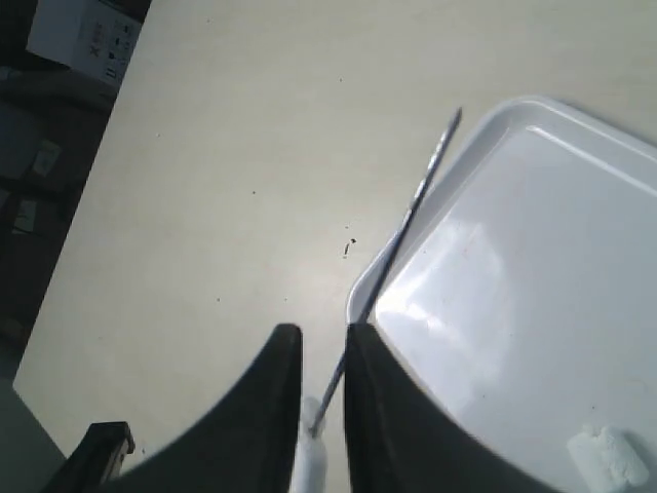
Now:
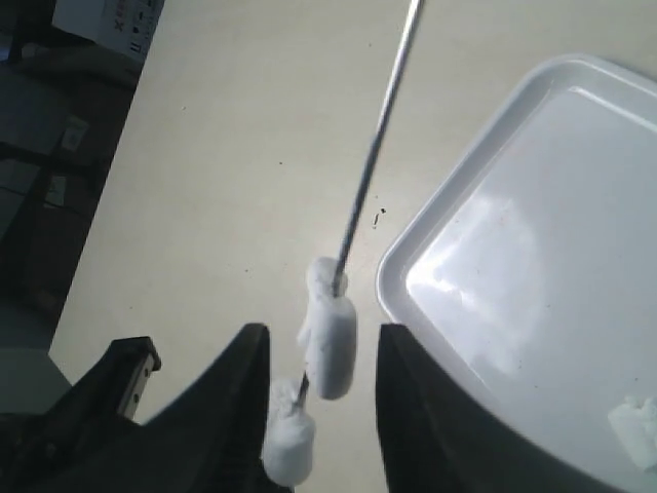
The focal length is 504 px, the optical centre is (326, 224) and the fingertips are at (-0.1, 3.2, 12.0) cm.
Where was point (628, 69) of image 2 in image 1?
[582, 111]
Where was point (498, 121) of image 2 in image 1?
[462, 156]
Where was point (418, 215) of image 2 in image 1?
[387, 244]
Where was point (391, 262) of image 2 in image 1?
[362, 290]
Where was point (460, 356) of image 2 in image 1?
[427, 385]
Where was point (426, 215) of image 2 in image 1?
[396, 242]
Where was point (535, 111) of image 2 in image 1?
[496, 147]
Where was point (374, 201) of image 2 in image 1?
[344, 232]
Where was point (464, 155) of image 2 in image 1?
[431, 186]
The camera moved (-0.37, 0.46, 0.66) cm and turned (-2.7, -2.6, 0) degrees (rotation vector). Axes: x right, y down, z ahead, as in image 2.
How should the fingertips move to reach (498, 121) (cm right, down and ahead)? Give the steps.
In image 1: (462, 156)
Lens distortion: small, but the shift is too small to rely on once the turn is undone
Depth ≈ 31.0 cm
Right of the camera = (x − centre x) × depth ÷ focal length = (498 − 326) × 31.0 ÷ 504 = 10.6 cm
Down from the camera = (y − centre y) × depth ÷ focal length = (121 − 224) × 31.0 ÷ 504 = -6.3 cm
From the fingertips = (right, down, depth) − fingertips = (10.6, -6.3, 31.0) − (-0.1, 3.2, 12.0) = (10.7, -9.5, 19.0) cm
Between the fingers? no
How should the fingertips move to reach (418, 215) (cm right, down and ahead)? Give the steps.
In image 1: (387, 244)
Lens distortion: small
Corrected for the turn = (387, 244) rotated by (2.7, 2.6, 0) degrees = (410, 220)
Parallax in x = 410 − 418 = -8 px, too small to triangulate
Depth ≈ 33.4 cm
Right of the camera = (x − centre x) × depth ÷ focal length = (418 − 326) × 33.4 ÷ 504 = 6.1 cm
Down from the camera = (y − centre y) × depth ÷ focal length = (215 − 224) × 33.4 ÷ 504 = -0.6 cm
From the fingertips = (right, down, depth) − fingertips = (6.1, -0.6, 33.4) − (-0.1, 3.2, 12.0) = (6.2, -3.8, 21.4) cm
Between the fingers? no
